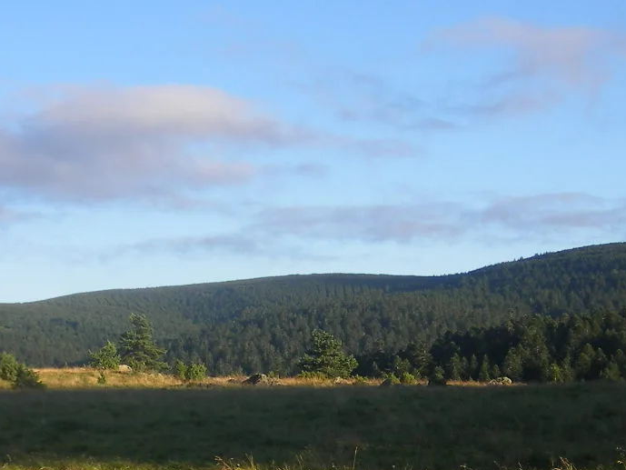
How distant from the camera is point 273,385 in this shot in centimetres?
3108

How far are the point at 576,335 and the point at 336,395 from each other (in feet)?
178

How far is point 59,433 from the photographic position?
1664 cm

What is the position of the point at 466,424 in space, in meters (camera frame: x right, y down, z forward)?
(3.16, 3.92, 15.92)

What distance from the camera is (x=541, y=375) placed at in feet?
173

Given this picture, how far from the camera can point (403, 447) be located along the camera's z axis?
13698 millimetres

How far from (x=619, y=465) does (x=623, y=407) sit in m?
6.31

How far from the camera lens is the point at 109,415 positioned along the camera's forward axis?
19.5 metres

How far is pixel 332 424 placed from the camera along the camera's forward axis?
675 inches

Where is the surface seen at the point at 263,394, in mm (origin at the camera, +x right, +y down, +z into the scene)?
(-1594, 5114, 24795)

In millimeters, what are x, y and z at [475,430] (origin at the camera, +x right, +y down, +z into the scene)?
(3161, 3826, 15040)

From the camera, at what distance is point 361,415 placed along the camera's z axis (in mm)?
18172

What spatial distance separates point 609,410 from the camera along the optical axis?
16820 millimetres

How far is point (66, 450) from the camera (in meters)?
14.4
